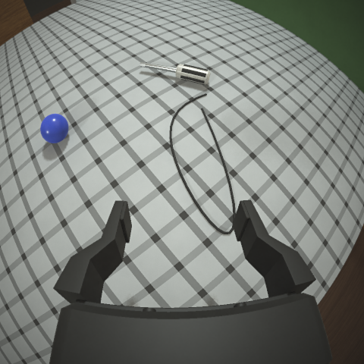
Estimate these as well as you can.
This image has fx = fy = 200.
Q: Would you say the screwdriver at (183, 72) or the ball at (54, 128) is farther from the camera?
[1] the ball
[2] the screwdriver
A: 2
Q: For this image, is the surface at (236, 82) less than 60 cm away from the camera?
[1] Yes
[2] No
A: 1
Q: Work out how far the surface at (82, 253) is from the camera's viewpoint.
[1] 8.2 cm
[2] 12.8 cm
[3] 5.3 cm
A: 1
Q: Can you estimate how far the screwdriver at (183, 72) is from the ball at (54, 128)?
[1] 37.5 cm
[2] 67.5 cm
[3] 20.8 cm
A: 3
Q: distance camera the surface at (36, 154)
[1] 5.6 cm
[2] 23.6 cm
[3] 2.8 cm
[4] 11.6 cm
A: 2
